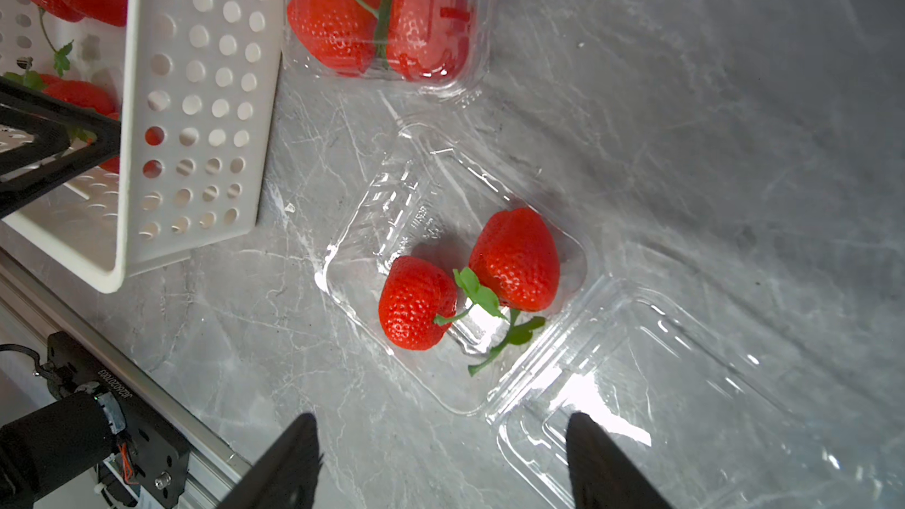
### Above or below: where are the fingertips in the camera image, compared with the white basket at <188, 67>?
The fingertips appear below the white basket at <188, 67> in the camera image.

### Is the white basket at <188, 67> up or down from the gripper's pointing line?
You'd move up.

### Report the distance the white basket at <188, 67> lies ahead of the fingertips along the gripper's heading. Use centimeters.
Close to 12.5cm.

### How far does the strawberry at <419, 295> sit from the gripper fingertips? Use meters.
0.081m away.

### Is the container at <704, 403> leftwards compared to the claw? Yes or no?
no

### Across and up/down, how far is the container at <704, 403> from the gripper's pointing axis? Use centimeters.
Shift 11.1cm right and 4.7cm down.

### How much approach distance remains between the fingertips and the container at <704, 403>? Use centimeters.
Roughly 4.8cm.

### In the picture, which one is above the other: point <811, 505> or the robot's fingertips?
The robot's fingertips appear above point <811, 505> in the picture.

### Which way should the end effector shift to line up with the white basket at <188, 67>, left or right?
Left.

